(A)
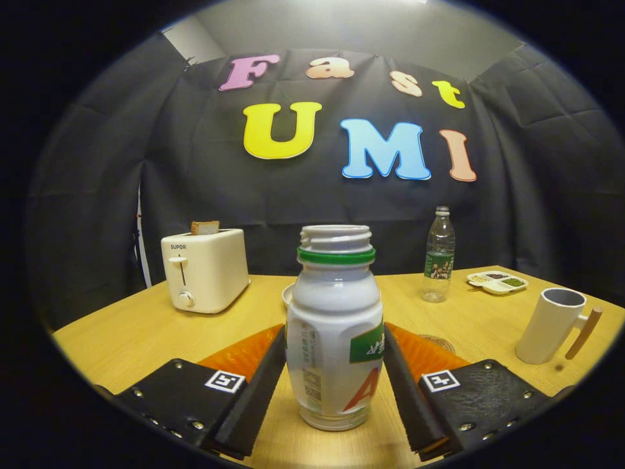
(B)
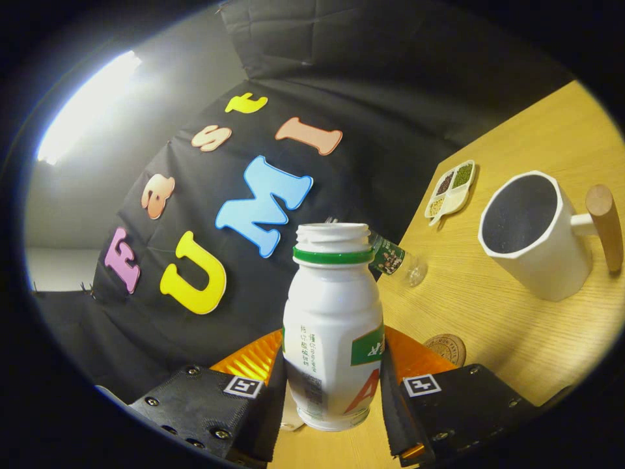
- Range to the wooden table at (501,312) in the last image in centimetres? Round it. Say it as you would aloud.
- fourteen centimetres
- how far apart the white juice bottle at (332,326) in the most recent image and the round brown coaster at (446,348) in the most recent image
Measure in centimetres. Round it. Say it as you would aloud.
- twenty centimetres
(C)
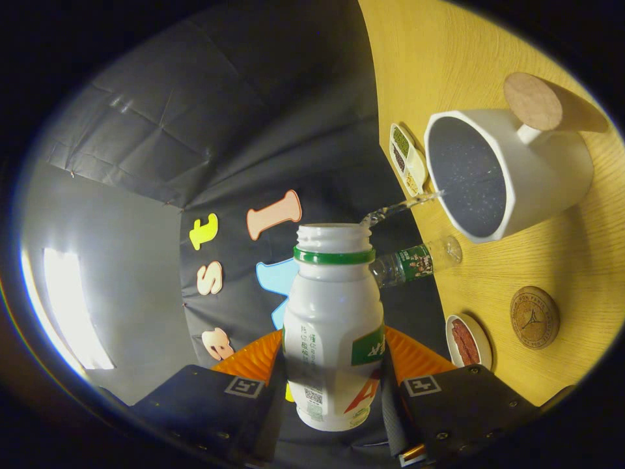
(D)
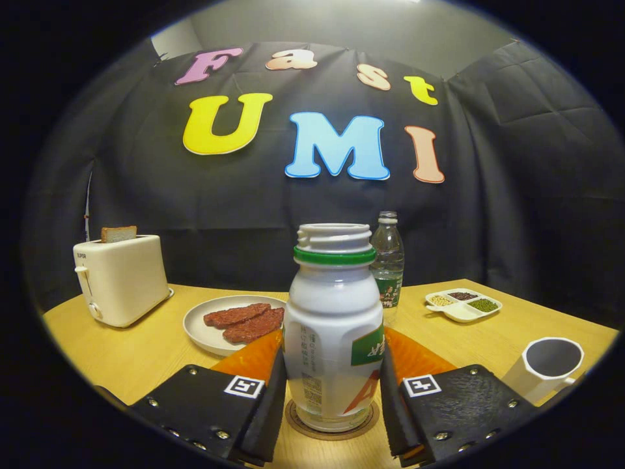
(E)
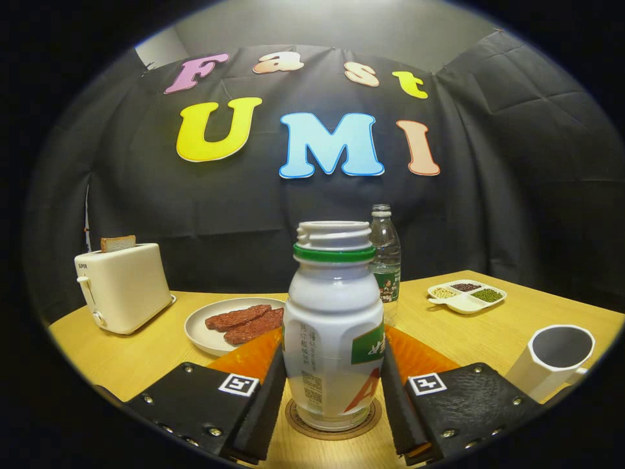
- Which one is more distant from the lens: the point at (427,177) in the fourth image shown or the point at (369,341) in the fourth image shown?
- the point at (427,177) in the fourth image shown
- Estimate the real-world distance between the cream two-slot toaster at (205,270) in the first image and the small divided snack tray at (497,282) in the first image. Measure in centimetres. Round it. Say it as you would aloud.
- sixty-nine centimetres
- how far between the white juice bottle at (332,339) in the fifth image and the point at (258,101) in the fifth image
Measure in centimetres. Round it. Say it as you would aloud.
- eighty-six centimetres
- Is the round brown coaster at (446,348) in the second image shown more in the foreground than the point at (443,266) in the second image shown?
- yep
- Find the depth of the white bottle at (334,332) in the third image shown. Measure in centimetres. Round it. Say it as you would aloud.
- nine centimetres
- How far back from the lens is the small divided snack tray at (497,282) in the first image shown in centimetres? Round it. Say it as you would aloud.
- forty centimetres
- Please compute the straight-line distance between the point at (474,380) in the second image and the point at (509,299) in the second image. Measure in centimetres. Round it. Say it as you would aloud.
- sixteen centimetres
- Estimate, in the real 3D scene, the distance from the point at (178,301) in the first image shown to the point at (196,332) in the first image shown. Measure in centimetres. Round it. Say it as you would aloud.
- ten centimetres
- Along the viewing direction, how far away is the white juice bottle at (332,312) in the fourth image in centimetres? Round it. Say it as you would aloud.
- nine centimetres
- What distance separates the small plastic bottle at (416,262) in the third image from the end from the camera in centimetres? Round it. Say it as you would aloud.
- thirty-one centimetres
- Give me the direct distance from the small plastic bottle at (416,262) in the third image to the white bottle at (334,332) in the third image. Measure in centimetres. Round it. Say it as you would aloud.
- twenty-eight centimetres
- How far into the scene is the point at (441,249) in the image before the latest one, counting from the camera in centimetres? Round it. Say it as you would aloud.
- seventy-two centimetres
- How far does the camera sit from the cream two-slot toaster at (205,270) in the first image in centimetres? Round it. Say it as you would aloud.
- thirty-three centimetres
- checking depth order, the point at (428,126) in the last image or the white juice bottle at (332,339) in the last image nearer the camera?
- the white juice bottle at (332,339) in the last image
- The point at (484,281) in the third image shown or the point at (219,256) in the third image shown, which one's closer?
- the point at (484,281) in the third image shown
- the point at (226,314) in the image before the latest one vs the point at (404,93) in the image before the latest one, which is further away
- the point at (404,93) in the image before the latest one
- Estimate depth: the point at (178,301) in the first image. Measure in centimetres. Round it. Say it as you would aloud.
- thirty-two centimetres
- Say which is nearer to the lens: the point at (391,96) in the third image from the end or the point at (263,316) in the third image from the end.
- the point at (391,96) in the third image from the end
